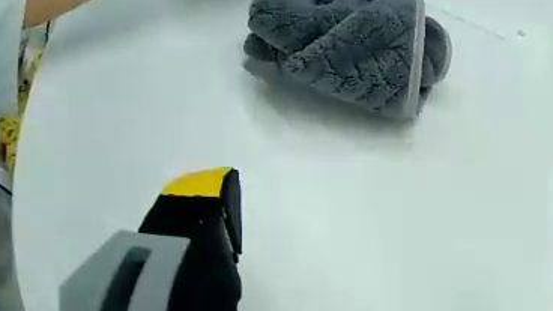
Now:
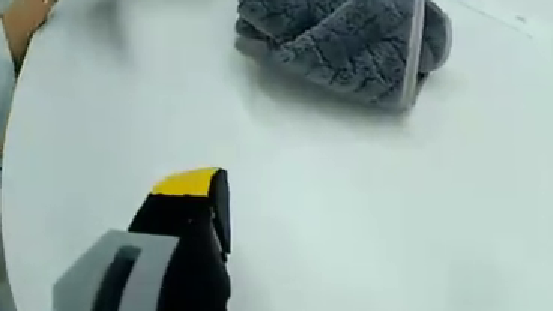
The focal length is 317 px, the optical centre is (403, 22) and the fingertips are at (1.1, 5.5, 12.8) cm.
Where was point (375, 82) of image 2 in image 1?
[381, 88]
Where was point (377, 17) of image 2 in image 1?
[382, 27]
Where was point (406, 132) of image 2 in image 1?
[408, 144]
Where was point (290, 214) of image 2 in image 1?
[296, 218]
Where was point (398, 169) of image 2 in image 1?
[401, 176]
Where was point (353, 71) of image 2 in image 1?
[360, 78]
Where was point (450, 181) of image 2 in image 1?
[449, 188]
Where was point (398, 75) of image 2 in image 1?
[403, 82]
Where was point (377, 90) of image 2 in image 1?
[383, 96]
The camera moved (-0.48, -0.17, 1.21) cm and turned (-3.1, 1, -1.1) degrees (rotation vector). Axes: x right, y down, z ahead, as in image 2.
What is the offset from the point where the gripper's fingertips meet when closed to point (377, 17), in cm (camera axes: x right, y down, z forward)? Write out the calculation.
Same point in image 1: (382, 27)
Lens distortion: small
Corrected for the turn = (382, 27) rotated by (3.1, -1, 1.1) degrees = (376, 9)
Shift in y = 9 - 17 = -8 px, too small to triangulate
Depth ≈ 20.8 cm
Right of the camera = (x - centre x) × depth / focal length = (377 - 403) × 20.8 / 317 = -1.7 cm
Down from the camera = (y - centre y) × depth / focal length = (17 - 22) × 20.8 / 317 = -0.3 cm
From the fingertips = (right, down, depth) - fingertips = (-1.7, -0.3, 20.8) - (1.1, 5.5, 12.8) = (-2.8, -5.8, 8.0) cm
Between the fingers? no
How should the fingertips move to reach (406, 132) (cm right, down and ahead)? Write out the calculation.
Same point in image 1: (408, 144)
Lens distortion: small
Corrected for the turn = (408, 144) rotated by (3.1, -1, 1.1) degrees = (400, 125)
Shift in y = 125 - 132 = -7 px, too small to triangulate
Depth ≈ 21.3 cm
Right of the camera ≈ 0.2 cm
Down from the camera ≈ 7.8 cm
From the fingertips = (right, down, depth) - fingertips = (0.2, 7.8, 21.3) - (1.1, 5.5, 12.8) = (-0.9, 2.3, 8.5) cm
Between the fingers? no
